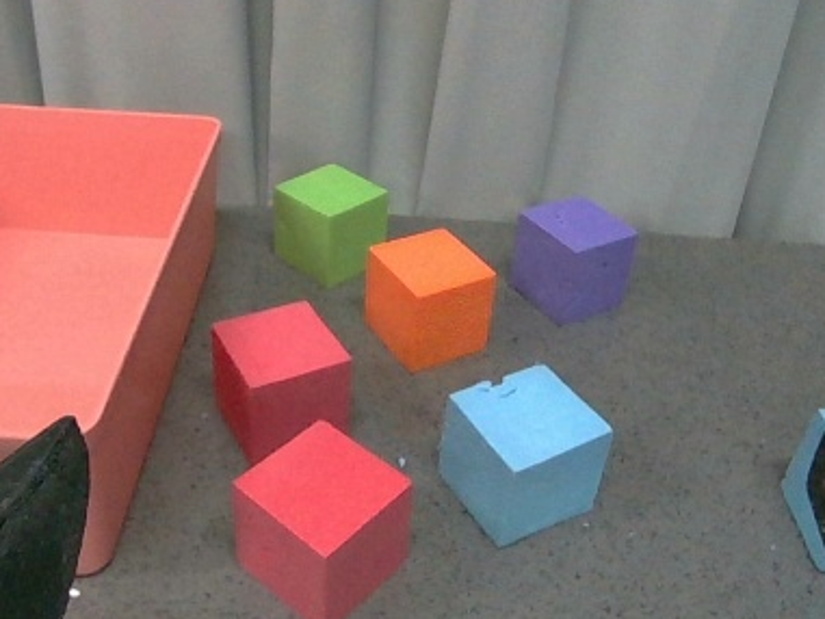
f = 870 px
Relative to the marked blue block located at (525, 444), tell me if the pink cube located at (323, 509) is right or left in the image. Left.
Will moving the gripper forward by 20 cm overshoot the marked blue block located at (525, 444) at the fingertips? No.
